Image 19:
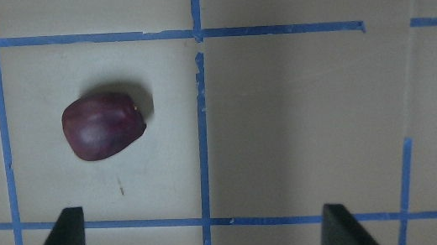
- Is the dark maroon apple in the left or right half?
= left
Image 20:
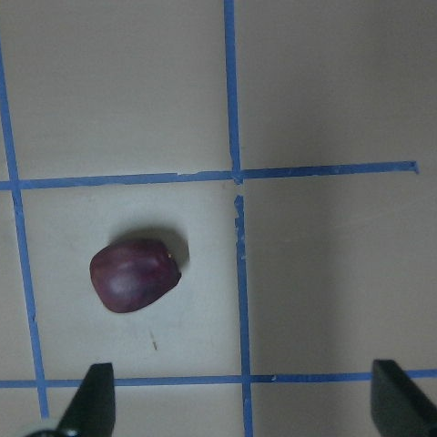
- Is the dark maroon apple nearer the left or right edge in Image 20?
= left
